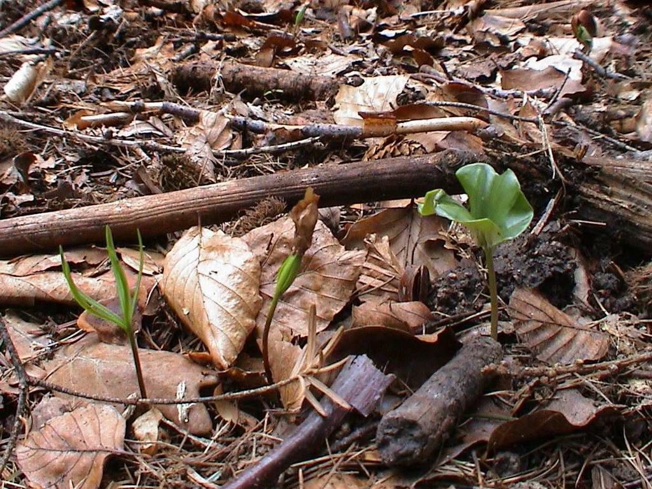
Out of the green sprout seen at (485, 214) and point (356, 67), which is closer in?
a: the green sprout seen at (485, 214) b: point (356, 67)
a
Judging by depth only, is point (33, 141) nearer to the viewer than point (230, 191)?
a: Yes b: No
b
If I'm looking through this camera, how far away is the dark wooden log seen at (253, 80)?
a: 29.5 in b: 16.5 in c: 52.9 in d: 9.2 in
a
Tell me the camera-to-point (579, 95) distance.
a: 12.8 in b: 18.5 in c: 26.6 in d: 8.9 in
c
